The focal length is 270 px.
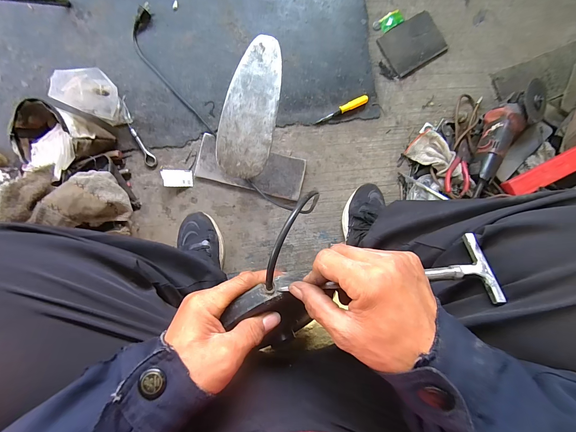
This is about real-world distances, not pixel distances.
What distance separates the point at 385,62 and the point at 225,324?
0.663 metres

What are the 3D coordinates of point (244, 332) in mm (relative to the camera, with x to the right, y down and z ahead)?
(-38, 102, 234)

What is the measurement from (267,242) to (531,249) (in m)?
0.485

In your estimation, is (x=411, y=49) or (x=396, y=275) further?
(x=411, y=49)

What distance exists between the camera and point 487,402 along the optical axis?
18.0 cm

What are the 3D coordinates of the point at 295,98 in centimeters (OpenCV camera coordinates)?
(1.8, -26.9, 61.6)

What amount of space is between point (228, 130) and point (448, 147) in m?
0.554

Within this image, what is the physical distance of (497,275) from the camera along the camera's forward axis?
0.242 meters

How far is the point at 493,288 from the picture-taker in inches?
9.38

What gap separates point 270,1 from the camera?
591mm

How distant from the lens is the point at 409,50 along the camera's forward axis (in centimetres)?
62.7

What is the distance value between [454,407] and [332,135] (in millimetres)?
560

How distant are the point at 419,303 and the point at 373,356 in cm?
5.1

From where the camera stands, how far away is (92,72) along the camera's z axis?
48.2cm

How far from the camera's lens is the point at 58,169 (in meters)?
0.474

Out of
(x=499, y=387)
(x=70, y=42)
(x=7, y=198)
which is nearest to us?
(x=499, y=387)

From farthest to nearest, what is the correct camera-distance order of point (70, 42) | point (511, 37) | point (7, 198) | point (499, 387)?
point (511, 37)
point (70, 42)
point (7, 198)
point (499, 387)

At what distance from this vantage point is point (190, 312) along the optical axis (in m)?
0.225

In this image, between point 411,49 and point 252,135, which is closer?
point 252,135

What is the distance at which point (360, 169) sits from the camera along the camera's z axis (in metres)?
0.652

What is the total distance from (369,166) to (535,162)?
36.8cm

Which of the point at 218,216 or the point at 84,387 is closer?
the point at 84,387

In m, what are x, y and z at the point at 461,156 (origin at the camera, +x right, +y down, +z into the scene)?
(0.396, -0.136, 0.616)
